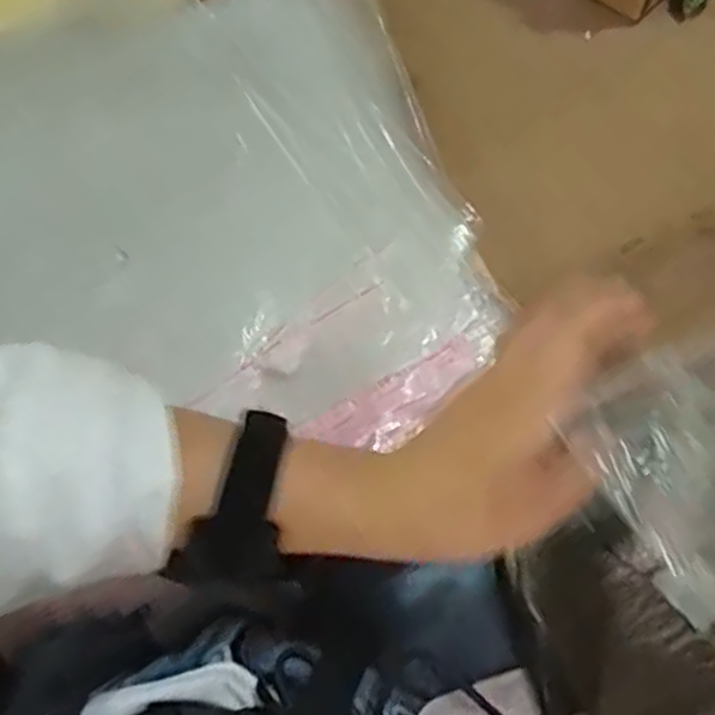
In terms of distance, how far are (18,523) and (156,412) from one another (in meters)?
0.058

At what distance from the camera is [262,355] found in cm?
45.8

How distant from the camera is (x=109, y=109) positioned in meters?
0.546

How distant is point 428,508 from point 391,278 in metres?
0.193

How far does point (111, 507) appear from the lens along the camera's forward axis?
0.939 feet

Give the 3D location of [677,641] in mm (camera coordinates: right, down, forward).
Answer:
(211, 179, 496)

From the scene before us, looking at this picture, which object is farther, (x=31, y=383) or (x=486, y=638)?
(x=486, y=638)

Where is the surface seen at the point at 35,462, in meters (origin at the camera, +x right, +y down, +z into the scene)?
(-0.112, 0.033, 0.282)

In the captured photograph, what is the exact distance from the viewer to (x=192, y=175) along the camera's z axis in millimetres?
524

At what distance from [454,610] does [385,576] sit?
0.053m

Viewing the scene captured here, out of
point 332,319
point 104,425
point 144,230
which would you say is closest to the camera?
point 104,425

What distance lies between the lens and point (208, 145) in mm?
529

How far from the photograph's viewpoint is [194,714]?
379 mm

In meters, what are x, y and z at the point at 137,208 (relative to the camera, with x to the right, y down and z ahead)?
(-0.155, -0.109, 0.517)

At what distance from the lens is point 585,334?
0.301 metres

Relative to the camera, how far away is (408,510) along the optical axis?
0.306 metres

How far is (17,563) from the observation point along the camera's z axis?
0.284 meters

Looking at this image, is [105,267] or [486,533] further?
[105,267]

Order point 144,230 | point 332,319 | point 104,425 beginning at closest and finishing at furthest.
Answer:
point 104,425 → point 332,319 → point 144,230

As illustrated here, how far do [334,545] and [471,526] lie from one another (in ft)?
0.181

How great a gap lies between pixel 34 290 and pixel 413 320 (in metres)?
0.249

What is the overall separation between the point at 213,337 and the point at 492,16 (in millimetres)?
370
